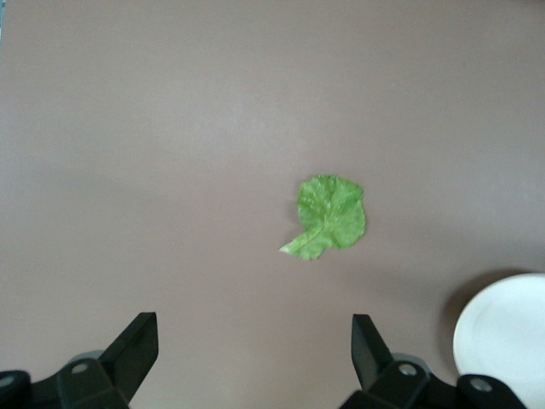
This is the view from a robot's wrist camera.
In the wrist-mounted camera's frame, is an up or a down shift needed to point at the leaf?
Answer:
up
Could you tell me how far to the left or right the leaf is from the fingers, in meters? Count right as positive.
Answer:
0.101
